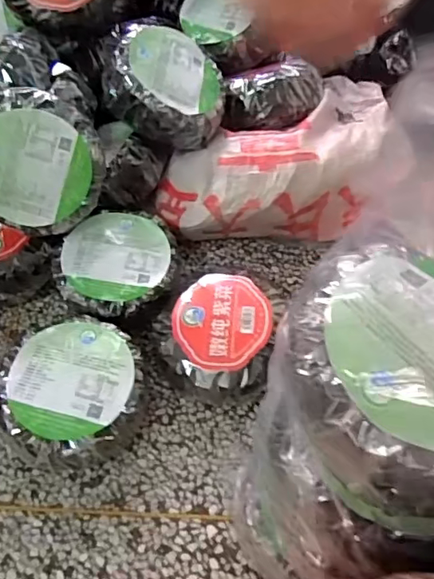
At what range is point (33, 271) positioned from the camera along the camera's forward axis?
76.8cm

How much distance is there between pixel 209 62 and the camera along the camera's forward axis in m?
0.849

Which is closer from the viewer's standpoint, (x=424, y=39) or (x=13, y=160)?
(x=424, y=39)

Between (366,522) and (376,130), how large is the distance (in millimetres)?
641

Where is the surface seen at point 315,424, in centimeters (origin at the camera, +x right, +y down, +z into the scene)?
(6.5, 8.9, 36.2)

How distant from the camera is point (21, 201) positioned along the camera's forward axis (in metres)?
0.708

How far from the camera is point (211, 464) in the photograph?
695mm

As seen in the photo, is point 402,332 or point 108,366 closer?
point 402,332

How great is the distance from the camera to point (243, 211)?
31.61 inches

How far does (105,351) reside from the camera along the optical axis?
67.2 cm

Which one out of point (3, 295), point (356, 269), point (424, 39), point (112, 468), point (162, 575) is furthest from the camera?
point (3, 295)

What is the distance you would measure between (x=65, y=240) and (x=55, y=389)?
221 millimetres

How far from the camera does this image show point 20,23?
834mm

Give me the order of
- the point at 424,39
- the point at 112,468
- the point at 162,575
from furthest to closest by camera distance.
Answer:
the point at 112,468
the point at 162,575
the point at 424,39

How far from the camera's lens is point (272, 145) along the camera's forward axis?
0.808 m

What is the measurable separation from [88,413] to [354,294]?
1.258 feet

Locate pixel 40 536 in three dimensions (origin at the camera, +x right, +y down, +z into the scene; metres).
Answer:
(-0.210, 0.292, 0.642)

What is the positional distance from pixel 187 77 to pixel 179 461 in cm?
55.4

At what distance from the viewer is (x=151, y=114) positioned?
2.503 feet

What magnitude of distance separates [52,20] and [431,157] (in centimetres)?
63.7

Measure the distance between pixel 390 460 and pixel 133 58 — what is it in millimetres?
650

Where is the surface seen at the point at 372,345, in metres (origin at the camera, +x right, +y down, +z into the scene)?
(0.103, 0.037, 0.361)

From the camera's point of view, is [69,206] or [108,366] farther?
[69,206]
